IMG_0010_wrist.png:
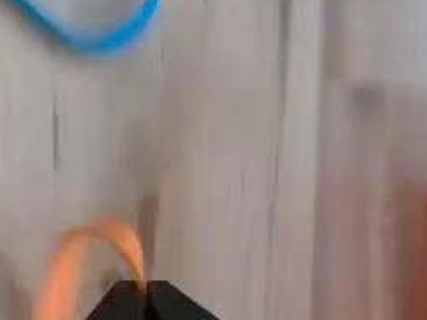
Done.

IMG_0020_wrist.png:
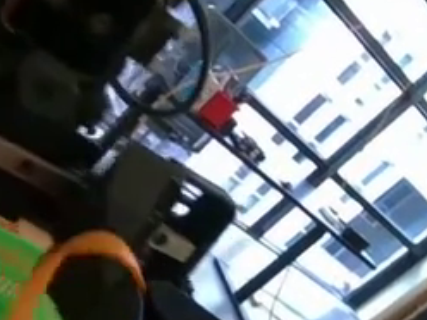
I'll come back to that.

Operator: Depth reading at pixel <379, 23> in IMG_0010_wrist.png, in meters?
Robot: It's about 0.181 meters away.
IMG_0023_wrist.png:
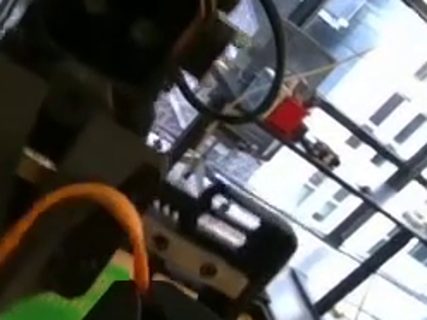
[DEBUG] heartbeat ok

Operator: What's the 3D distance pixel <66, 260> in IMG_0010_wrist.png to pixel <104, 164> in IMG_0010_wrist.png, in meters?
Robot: approx 0.026 meters
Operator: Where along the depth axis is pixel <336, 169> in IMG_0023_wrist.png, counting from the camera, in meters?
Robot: It's 2.760 meters away.
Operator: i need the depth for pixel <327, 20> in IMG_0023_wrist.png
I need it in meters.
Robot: 3.735 meters, roughly.
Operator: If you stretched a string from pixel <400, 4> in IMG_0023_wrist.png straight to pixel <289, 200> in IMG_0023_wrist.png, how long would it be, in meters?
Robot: The distance is about 1.365 meters.
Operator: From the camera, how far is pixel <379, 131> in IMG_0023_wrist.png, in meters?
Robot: About 4.137 meters from the camera.
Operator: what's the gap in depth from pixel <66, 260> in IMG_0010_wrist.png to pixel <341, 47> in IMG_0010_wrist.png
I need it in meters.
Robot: It's 0.044 meters farther away.
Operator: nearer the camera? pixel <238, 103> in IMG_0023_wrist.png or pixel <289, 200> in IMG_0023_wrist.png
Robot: Pixel <238, 103> in IMG_0023_wrist.png is in front.
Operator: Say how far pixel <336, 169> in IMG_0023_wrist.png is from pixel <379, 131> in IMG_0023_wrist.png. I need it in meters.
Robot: Roughly 1.501 meters in a straight line.
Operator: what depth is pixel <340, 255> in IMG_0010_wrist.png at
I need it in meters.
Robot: Close to 0.161 meters.
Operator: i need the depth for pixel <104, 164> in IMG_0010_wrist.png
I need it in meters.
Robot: It's roughly 0.138 meters from the lens.
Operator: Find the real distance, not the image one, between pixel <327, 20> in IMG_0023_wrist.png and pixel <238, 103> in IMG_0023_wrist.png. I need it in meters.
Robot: Straight line: 1.642 meters.
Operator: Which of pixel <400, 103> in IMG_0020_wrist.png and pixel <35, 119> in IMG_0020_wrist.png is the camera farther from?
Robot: Pixel <400, 103> in IMG_0020_wrist.png lies farther out.
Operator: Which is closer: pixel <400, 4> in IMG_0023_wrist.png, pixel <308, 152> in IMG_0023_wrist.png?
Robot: The nearer one is pixel <308, 152> in IMG_0023_wrist.png.
